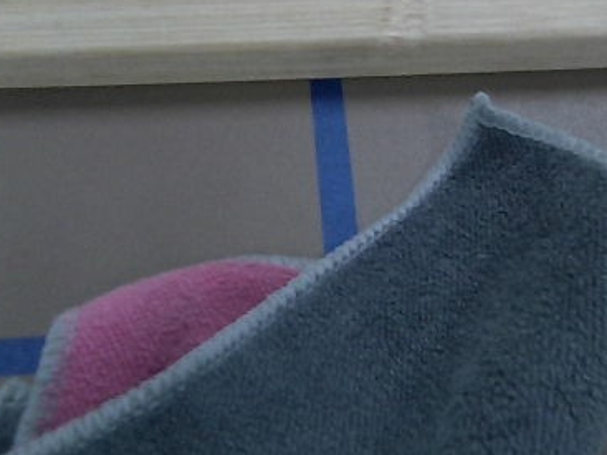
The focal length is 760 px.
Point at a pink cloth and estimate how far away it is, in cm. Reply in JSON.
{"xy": [134, 330], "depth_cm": 18.1}
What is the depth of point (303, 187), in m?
0.221
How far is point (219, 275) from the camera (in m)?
0.192
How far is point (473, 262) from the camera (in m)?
0.193
